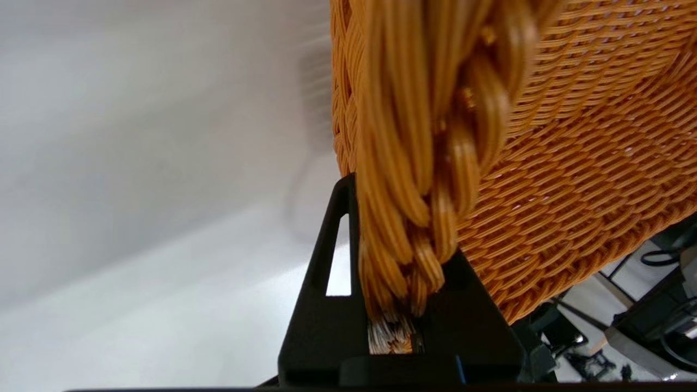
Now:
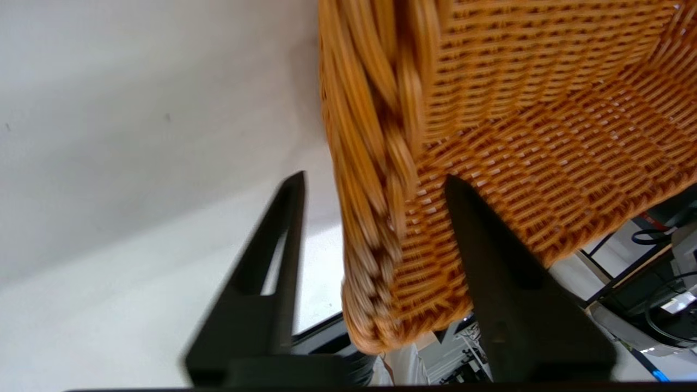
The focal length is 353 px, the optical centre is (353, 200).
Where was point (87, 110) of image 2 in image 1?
[87, 164]
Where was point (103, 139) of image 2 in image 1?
[101, 187]
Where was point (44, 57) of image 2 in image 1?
[50, 123]
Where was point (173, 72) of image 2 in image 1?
[162, 127]
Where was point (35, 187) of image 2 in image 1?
[40, 232]
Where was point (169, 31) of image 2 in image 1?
[157, 94]
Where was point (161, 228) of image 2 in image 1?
[157, 265]
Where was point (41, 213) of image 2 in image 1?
[46, 255]
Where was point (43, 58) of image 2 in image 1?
[49, 123]
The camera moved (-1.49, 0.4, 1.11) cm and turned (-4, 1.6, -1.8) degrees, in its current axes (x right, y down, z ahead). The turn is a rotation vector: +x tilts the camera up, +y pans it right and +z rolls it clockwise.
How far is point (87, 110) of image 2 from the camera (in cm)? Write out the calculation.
Match in image 1: (87, 164)
Lens distortion: small
With the camera's turn undone = (87, 164) rotated by (4, -1.6, 1.8) degrees = (70, 129)
Parallax in y = 129 - 110 = 19 px
Pixels from centre = 129 - 200 = -71 px
Depth = (focal length * move down - pixels from centre * move ahead) / parallax = (353 * 0.4 - (-71) * 1.11) / 19 = (141.2 - (-78.81)) / 19 = 220.01 / 19 = 11.6 cm
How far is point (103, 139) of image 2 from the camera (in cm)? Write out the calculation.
Match in image 1: (101, 187)
Lens distortion: small
With the camera's turn undone = (101, 187) rotated by (4, -1.6, 1.8) degrees = (85, 153)
Parallax in x = 85 - 103 = -18 px
Pixels from centre = 85 - 353 = -268 px
Depth = (focal length * move right - pixels from centre * move ahead) / parallax = (353 * (-1.49) - (-268) * 1.11) / (-18) = (-525.97 - (-297.48)) / (-18) = -228.49 / (-18) = 12.7 cm
